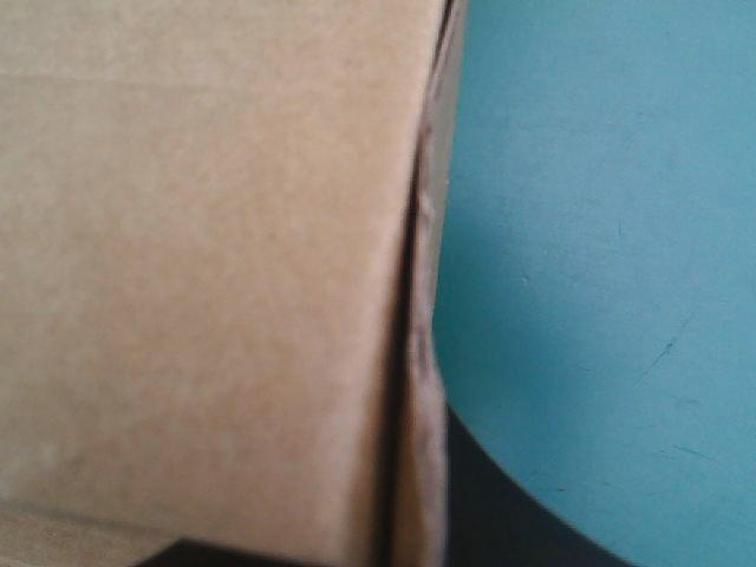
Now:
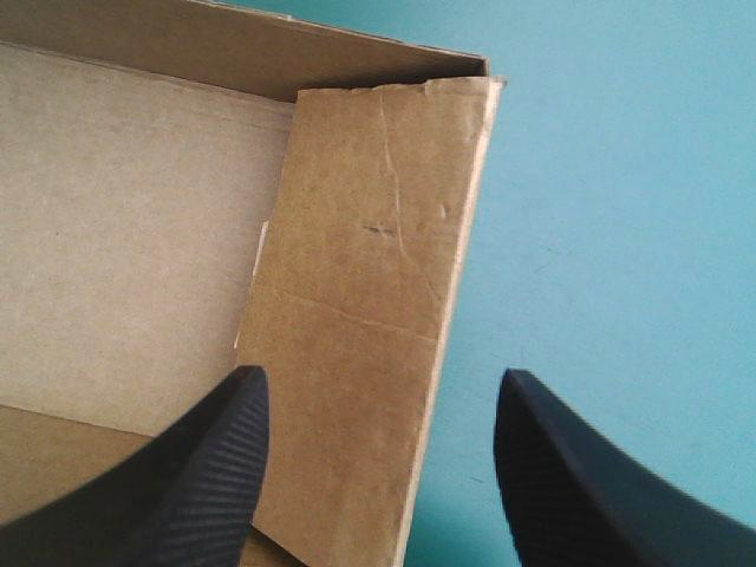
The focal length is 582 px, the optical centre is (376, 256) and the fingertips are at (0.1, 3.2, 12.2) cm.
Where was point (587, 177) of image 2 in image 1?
[676, 28]
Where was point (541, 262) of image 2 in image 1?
[632, 128]
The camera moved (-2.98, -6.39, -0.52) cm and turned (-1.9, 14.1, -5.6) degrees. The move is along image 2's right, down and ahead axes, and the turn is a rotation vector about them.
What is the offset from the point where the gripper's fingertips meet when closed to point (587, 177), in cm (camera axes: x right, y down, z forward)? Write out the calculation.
Same point in image 1: (676, 28)
Lens distortion: small
Corrected for the turn = (676, 28) rotated by (1.9, -14.1, 5.6) degrees = (534, 49)
Disparity in y = 49 − 177 = -128 px
Pixels from centre = 49 − 256 = -207 px
Depth = (focal length × move down − pixels from centre × move ahead) ÷ disparity = (582 × (-6.39) − (-207) × (-0.52)) ÷ (-128) = (-3718.98 − 107.64) ÷ (-128) = -3826.62 ÷ (-128) = 29.9 cm
Right of the camera = (x − centre x) × depth ÷ focal length = (587 − 376) × 29.9 ÷ 582 = 10.8 cm
Down from the camera = (y − centre y) × depth ÷ focal length = (177 − 256) × 29.9 ÷ 582 = -4.1 cm
Offset = (right, down, depth) − fingertips = (10.8, -4.1, 29.9) − (0.1, 3.2, 12.2) = (10.7, -7.3, 17.7) cm
If I closed now, would that point be between the fingertips? no
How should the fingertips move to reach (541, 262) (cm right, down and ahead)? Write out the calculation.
Same point in image 1: (632, 128)
Lens distortion: small
Corrected for the turn = (632, 128) rotated by (1.9, -14.1, 5.6) degrees = (487, 135)
Disparity in y = 135 − 262 = -127 px
Pixels from centre = 135 − 256 = -121 px
Depth = (focal length × move down − pixels from centre × move ahead) ÷ disparity = (582 × (-6.39) − (-121) × (-0.52)) ÷ (-127) = (-3718.98 − 62.92) ÷ (-127) = -3781.9 ÷ (-127) = 29.8 cm
Right of the camera = (x − centre x) × depth ÷ focal length = (541 − 376) × 29.8 ÷ 582 = 8.4 cm
Down from the camera = (y − centre y) × depth ÷ focal length = (262 − 256) × 29.8 ÷ 582 = 0.3 cm
Offset = (right, down, depth) − fingertips = (8.4, 0.3, 29.8) − (0.1, 3.2, 12.2) = (8.3, -2.9, 17.6) cm
If I closed now, would that point be between the fingertips? no
